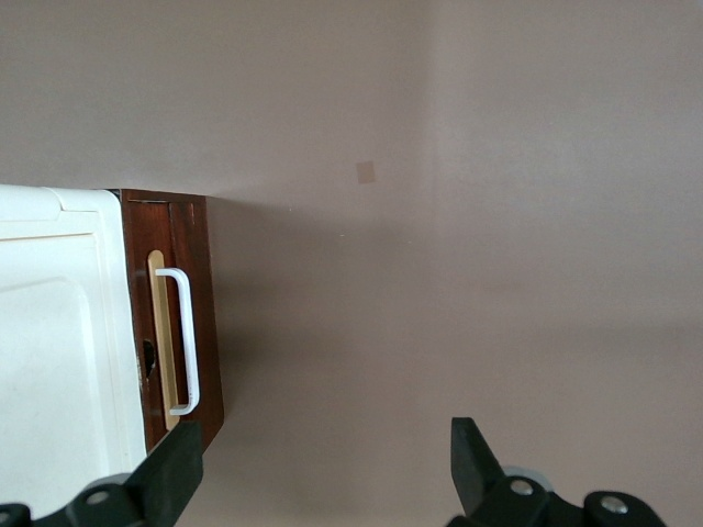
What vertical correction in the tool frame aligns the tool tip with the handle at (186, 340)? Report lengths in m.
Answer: 0.080 meters down
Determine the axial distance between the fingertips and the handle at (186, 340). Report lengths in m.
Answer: 0.310 meters
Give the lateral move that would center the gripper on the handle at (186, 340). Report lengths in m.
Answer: 0.177 meters left
